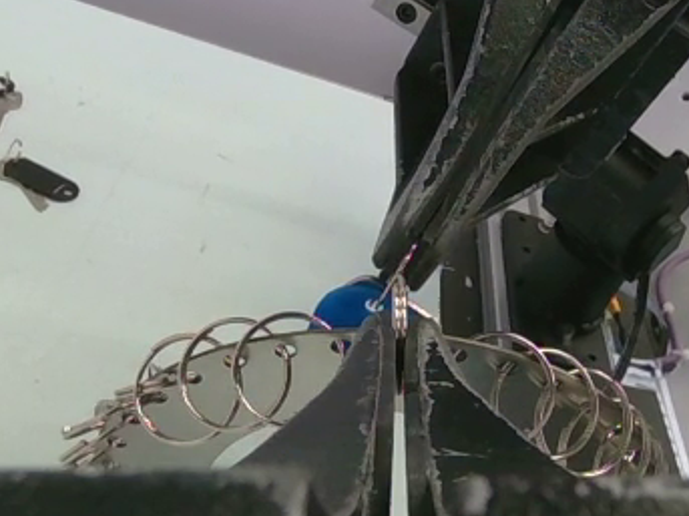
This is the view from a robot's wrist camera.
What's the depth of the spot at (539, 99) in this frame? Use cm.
16.2 centimeters.
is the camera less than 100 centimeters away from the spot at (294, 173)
Yes.
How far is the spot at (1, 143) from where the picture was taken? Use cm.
53.4 centimeters.
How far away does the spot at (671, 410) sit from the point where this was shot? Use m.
0.528 meters.
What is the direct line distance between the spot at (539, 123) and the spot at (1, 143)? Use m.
0.458 meters.
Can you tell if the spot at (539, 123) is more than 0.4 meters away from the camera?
No.
